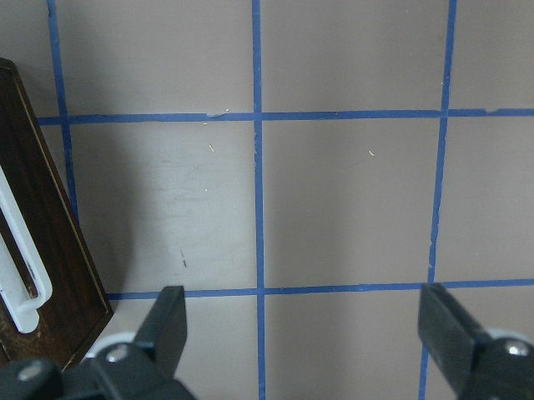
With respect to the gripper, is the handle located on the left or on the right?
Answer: For the handle, it's left.
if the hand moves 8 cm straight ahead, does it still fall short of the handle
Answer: yes
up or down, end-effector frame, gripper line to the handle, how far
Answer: That's 9.6 cm down, gripper frame.
